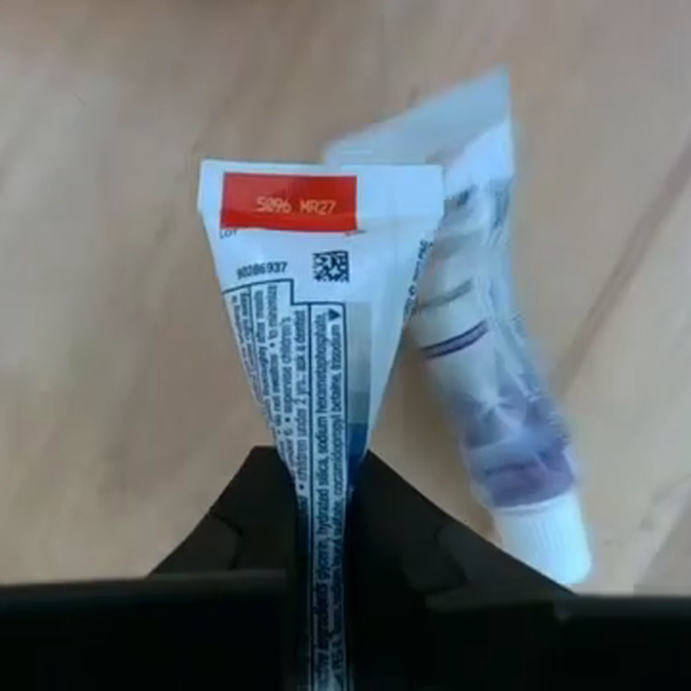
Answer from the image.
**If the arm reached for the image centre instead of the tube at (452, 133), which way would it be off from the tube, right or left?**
Left.

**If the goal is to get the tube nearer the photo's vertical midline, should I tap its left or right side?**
Right.

